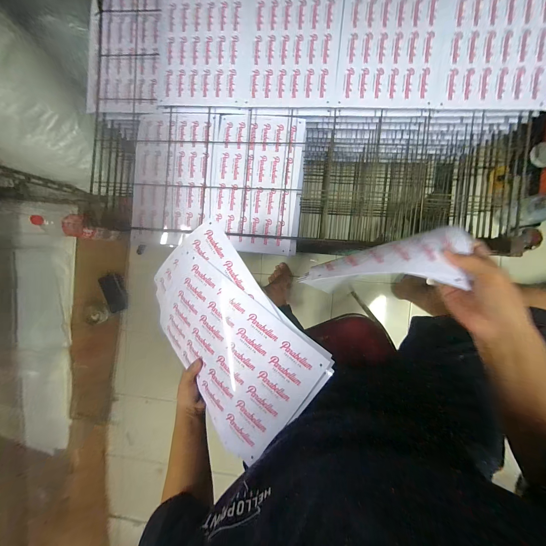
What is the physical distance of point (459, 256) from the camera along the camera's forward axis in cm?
29.4

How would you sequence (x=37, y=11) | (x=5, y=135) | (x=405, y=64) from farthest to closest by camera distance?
1. (x=37, y=11)
2. (x=5, y=135)
3. (x=405, y=64)

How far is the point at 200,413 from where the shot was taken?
0.472m

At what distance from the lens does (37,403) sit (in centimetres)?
109.9

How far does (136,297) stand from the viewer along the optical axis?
1.097m

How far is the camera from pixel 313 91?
544 mm

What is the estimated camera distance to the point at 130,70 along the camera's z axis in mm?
608

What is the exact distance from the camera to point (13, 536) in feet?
3.701

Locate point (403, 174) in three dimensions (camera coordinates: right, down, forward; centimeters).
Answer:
(42.2, -32.0, 77.4)

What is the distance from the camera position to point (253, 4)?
55.3 centimetres

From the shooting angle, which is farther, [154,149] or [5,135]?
[5,135]

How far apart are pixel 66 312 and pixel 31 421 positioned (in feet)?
1.822

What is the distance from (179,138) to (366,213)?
2.212 ft

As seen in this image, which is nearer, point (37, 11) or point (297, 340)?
point (297, 340)

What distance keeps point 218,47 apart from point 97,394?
1538 mm

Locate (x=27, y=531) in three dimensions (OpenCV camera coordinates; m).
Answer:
(-1.161, 1.224, 1.135)

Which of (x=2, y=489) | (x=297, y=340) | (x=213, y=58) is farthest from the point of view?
(x=2, y=489)

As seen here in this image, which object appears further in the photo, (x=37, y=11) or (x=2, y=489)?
(x=2, y=489)

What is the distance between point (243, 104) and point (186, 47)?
0.640 feet

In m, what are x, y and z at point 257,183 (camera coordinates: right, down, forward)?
(-0.037, -0.221, 0.590)

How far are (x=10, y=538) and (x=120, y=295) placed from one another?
50.34 inches

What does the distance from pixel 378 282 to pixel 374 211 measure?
27.7cm

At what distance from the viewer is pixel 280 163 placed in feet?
1.906
